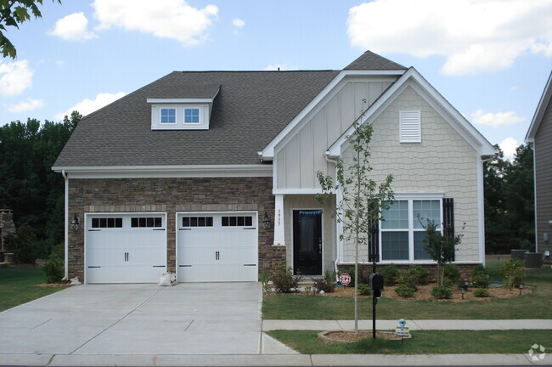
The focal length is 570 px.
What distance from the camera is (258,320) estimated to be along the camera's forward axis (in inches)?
491

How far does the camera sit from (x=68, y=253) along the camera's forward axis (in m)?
19.0

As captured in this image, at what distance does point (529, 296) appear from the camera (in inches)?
593

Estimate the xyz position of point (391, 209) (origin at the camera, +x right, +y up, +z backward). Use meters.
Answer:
(3.57, -0.80, -17.66)

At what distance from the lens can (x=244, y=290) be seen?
17031 millimetres

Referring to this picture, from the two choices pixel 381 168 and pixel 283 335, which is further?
pixel 381 168

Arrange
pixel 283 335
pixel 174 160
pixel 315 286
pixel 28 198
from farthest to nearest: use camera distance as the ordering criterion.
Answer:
pixel 28 198, pixel 174 160, pixel 315 286, pixel 283 335

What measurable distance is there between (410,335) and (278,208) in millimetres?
8158

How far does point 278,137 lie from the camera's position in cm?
1786

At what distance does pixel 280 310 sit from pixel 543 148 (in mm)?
17407

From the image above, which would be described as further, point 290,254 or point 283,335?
point 290,254

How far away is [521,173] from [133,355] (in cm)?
4109

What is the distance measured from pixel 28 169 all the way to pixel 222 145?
37.0 meters

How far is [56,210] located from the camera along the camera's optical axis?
152 ft

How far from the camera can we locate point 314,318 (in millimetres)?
12648

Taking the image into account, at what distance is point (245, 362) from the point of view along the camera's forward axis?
9.23 meters

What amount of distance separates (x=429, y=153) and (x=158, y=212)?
903 centimetres

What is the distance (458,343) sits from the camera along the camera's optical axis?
10156 millimetres

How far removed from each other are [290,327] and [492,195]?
43.3 meters

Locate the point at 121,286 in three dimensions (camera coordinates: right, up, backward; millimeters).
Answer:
(-4985, -3337, -18406)

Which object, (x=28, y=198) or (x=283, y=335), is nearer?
(x=283, y=335)

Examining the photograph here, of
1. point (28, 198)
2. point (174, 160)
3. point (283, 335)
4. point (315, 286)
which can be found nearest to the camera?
point (283, 335)

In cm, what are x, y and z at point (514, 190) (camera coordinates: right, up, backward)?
(1861, -56, -4447)
